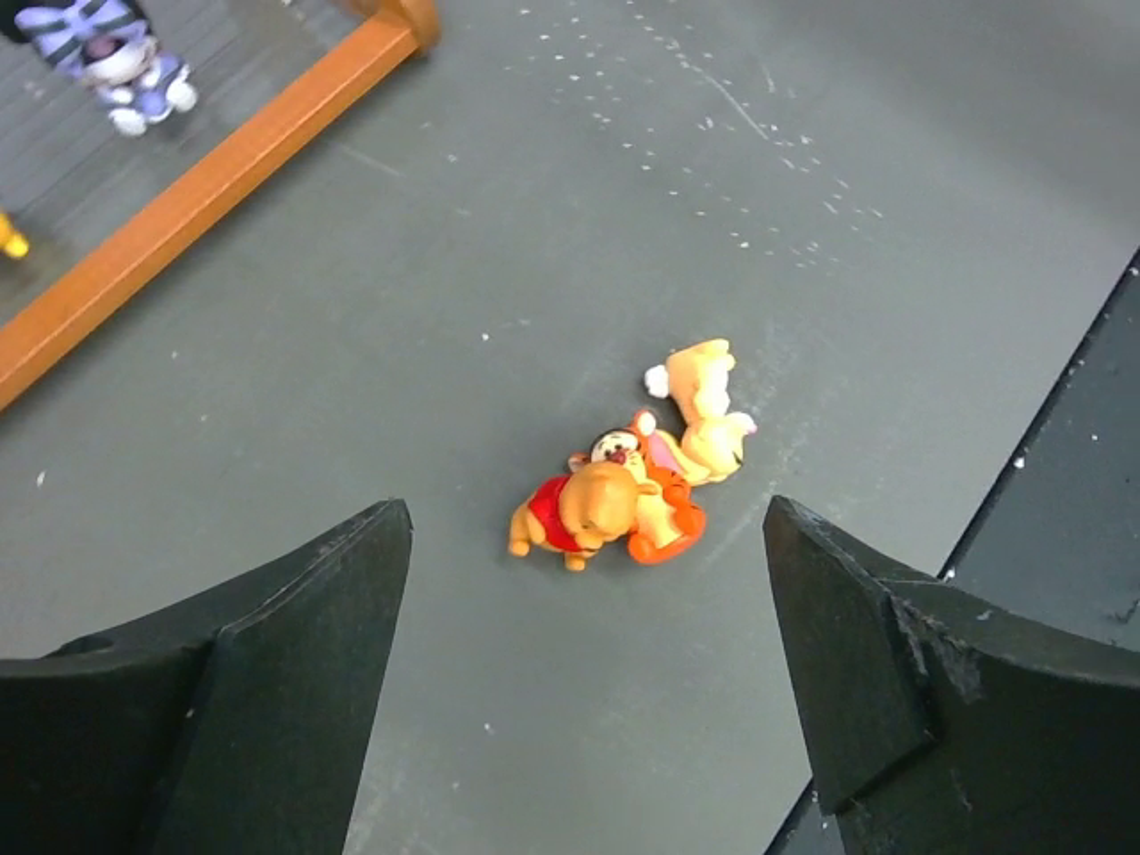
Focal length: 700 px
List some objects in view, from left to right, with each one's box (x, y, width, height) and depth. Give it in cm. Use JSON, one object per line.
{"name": "orange wooden frame", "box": [0, 0, 440, 410], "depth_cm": 26.5}
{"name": "yellow toy figurine", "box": [0, 210, 30, 50], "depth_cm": 24.5}
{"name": "purple striped toy figurine", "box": [12, 0, 186, 137], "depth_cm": 22.9}
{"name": "Winnie the Pooh figurine", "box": [508, 460, 153, 112], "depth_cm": 21.8}
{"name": "yellow toy figurine", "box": [645, 338, 112, 148], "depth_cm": 24.3}

